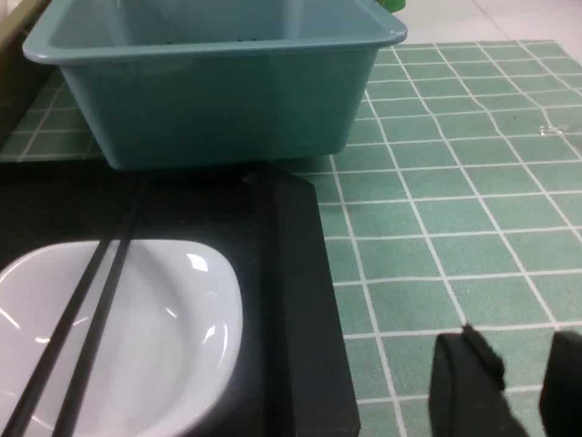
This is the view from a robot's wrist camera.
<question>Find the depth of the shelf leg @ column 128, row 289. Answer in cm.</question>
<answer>Can't see any shelf leg.</answer>
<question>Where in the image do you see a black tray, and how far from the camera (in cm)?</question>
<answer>column 304, row 303, 26.8 cm</answer>
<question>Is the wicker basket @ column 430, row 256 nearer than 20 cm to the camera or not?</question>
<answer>Not visible.</answer>
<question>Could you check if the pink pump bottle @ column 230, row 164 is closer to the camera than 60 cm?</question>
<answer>Can't see any pink pump bottle.</answer>
